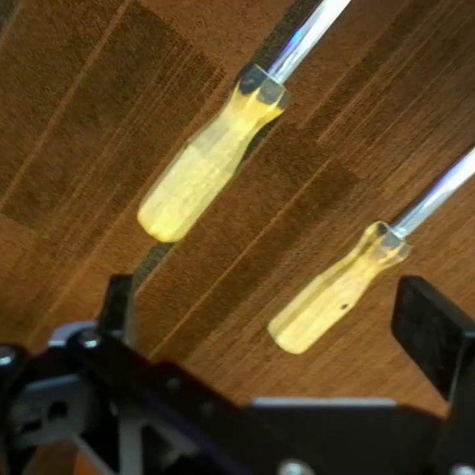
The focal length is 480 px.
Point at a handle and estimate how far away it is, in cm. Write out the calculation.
Pixel: (198, 172)
Endpoints: (150, 233), (272, 79)
Span in pixels = √((272 − 150)² + (233 − 79)²) = 196 px
Actual span ≈ 11.9 cm
Depth = focal length × actual span / span in pixels = 480 × 11.9 / 196 = 29.1 cm
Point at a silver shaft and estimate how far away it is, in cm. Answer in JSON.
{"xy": [436, 193], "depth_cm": 37.0}
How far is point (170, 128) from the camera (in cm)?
115.0
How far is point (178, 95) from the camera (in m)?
1.113
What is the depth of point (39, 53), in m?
1.045
